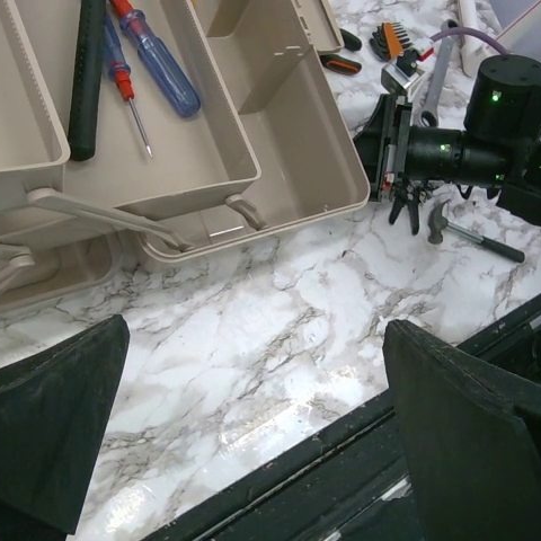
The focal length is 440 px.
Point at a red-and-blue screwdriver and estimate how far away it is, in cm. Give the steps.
Pixel: (118, 70)
Opposite edges: (103, 29), (150, 156)
Apparent span = sqrt((150 - 103)^2 + (156 - 29)^2) = 135 px
True span: about 9.5 cm
Distance = focal length * true span / apparent span = 440 * 9.5 / 135 = 31.0 cm
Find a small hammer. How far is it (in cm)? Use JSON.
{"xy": [438, 222], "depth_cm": 56.9}
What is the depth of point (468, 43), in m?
0.677
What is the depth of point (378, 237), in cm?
53.7
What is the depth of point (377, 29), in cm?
62.5
